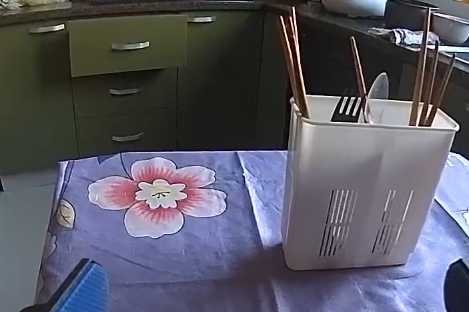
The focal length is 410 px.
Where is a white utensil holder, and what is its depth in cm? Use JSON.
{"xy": [358, 195], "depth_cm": 35.0}
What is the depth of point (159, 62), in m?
1.58
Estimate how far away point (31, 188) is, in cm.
165.3
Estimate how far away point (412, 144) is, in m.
0.33
